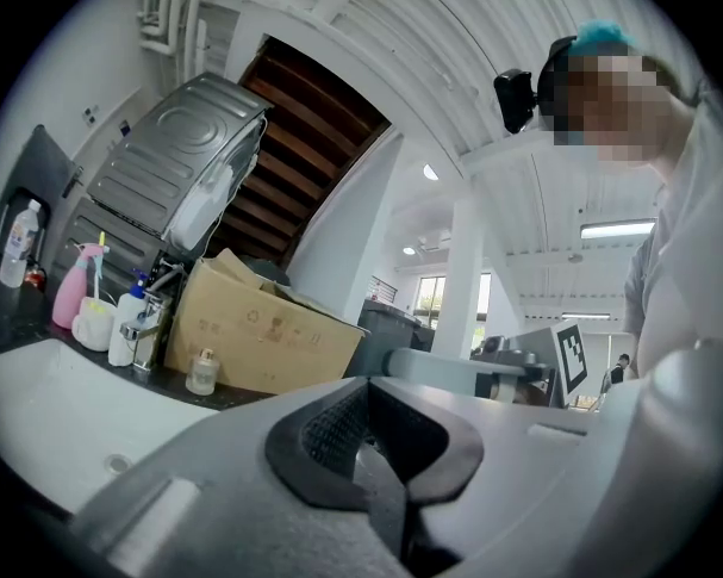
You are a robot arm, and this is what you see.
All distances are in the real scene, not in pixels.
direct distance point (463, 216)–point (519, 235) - 132 centimetres.
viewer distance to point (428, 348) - 157 centimetres.
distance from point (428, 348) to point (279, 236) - 212 centimetres.
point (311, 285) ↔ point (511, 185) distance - 228 centimetres.
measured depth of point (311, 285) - 136 centimetres.
